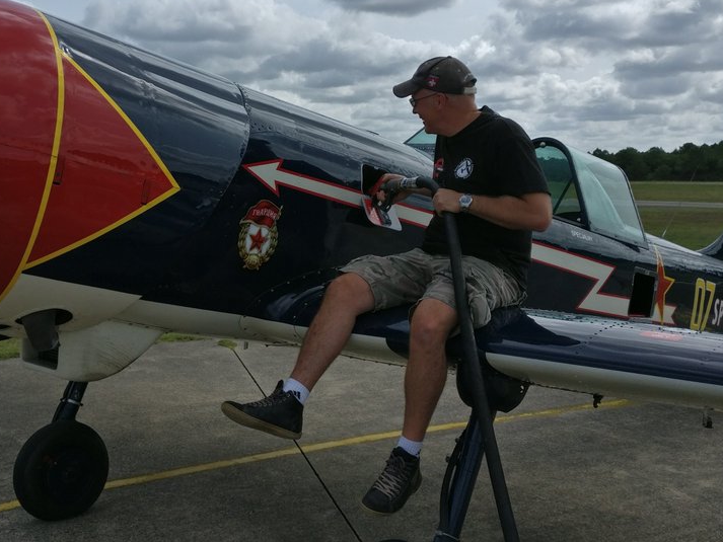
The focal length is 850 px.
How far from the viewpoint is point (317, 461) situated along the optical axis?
17.0 feet

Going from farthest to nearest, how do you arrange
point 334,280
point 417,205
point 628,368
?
point 417,205, point 334,280, point 628,368

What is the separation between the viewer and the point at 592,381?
3159 millimetres

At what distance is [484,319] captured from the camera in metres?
3.33

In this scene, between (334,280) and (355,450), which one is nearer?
(334,280)

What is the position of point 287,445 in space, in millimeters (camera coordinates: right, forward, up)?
(-478, 5471, -1110)

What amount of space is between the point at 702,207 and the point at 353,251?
46544mm

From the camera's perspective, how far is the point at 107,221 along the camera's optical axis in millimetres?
3168

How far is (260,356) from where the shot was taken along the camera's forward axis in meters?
8.21

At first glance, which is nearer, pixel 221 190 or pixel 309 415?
pixel 221 190

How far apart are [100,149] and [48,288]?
58 centimetres

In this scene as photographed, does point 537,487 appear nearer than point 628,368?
No

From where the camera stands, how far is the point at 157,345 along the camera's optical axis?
8.39 metres

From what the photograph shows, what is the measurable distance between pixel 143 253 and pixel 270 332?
0.78 m

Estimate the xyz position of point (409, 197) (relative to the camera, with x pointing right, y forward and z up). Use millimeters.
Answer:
(230, 4254, 367)

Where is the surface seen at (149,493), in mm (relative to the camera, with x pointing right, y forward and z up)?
(-1126, 4486, -1184)

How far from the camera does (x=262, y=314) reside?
3797mm

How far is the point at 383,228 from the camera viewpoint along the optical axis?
166 inches

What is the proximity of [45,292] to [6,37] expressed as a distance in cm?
96

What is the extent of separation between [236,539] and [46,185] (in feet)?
6.33

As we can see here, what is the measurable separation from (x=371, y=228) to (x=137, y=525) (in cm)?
182

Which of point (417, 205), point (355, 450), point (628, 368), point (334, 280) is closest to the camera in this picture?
point (628, 368)

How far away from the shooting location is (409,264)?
3.73 meters
